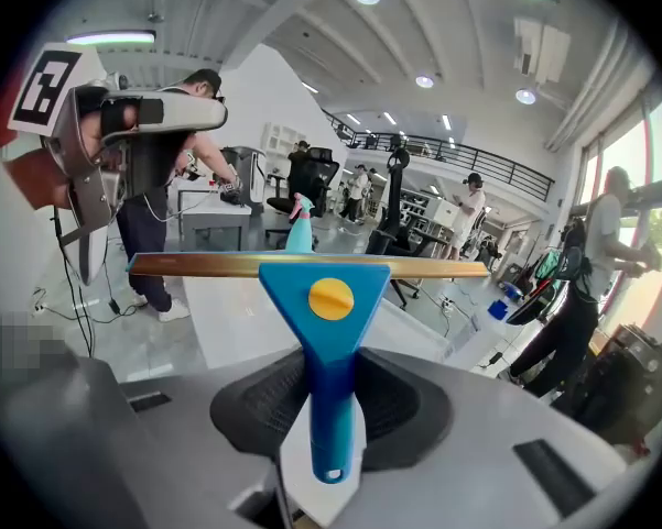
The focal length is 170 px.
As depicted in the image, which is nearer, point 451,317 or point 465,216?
point 451,317

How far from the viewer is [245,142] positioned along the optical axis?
9.368 feet

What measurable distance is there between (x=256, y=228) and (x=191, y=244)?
147.4 centimetres

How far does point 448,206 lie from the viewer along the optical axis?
5.342ft

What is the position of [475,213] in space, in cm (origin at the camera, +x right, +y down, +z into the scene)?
(211.3, -75.1, 193.4)

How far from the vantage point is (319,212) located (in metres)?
1.815

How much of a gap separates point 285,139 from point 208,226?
3.771m

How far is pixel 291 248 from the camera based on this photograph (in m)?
0.552

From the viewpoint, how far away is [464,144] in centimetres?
396.9

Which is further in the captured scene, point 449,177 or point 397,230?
point 449,177

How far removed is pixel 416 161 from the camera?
5.089 metres

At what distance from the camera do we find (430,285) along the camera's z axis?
2.059 meters

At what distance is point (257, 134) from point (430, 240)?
13.178ft

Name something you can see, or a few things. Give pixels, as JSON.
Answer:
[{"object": "squeegee", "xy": [328, 296]}]

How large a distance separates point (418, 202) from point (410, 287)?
5.333 m

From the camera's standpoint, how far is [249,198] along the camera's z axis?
252.0 cm

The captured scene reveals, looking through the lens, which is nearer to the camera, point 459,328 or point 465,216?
point 459,328

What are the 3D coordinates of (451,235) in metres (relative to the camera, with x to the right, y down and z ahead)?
(1.892, -0.457, 2.277)
